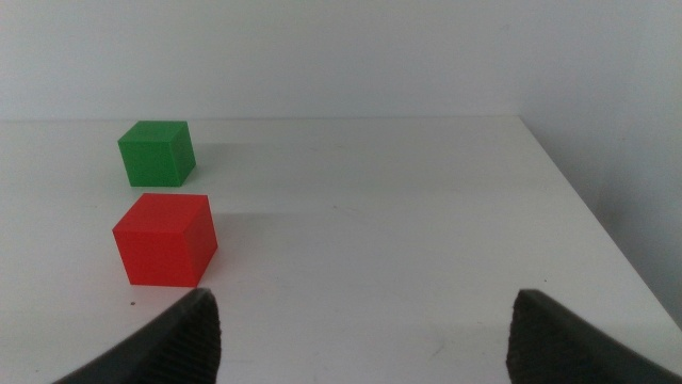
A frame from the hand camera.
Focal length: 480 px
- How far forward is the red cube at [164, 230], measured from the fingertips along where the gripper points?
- 21.2 centimeters
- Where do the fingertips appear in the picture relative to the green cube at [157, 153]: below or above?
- below
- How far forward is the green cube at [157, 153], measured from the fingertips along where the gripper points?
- 35.8 centimeters
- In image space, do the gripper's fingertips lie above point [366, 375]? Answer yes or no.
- yes
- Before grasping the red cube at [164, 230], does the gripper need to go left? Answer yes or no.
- yes
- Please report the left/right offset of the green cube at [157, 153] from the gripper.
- left by 18.9 centimeters
